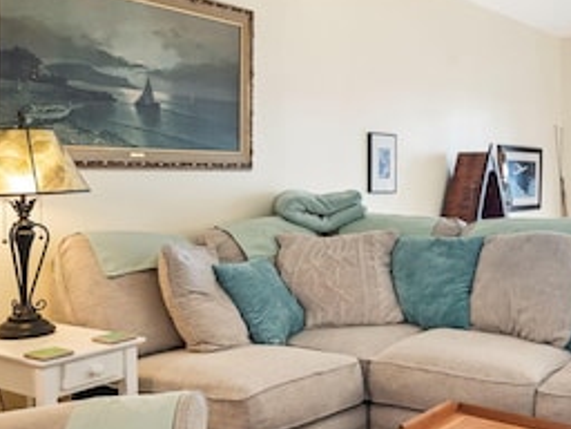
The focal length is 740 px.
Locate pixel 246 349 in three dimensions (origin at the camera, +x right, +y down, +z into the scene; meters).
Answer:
(-0.14, 0.50, 2.81)

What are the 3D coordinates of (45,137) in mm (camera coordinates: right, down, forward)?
(-790, -260, 2530)

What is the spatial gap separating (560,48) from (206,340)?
538 cm

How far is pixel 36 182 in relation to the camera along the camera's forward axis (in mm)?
2459

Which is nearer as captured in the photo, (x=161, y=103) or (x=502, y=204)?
(x=161, y=103)

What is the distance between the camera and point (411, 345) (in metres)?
2.86

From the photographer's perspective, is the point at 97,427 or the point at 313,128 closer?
the point at 97,427

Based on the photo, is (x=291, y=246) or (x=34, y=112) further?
(x=291, y=246)

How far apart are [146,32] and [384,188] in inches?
75.8

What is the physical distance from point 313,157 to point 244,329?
148cm

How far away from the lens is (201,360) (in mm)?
2637

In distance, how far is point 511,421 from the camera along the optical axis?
2.11 metres

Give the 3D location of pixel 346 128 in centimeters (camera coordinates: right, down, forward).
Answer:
(37, -51, 435)

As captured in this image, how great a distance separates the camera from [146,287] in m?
2.93

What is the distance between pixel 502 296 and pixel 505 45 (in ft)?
11.5

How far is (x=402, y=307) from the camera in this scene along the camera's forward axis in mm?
3329

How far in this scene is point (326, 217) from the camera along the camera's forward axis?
151 inches

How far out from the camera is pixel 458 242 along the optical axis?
331 cm

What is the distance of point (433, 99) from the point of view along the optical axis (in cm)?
504

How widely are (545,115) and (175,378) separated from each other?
5104 millimetres

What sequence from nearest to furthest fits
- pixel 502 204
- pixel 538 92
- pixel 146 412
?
1. pixel 146 412
2. pixel 502 204
3. pixel 538 92

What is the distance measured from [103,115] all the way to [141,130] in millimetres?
202

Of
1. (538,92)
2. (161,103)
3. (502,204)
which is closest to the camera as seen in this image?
(161,103)
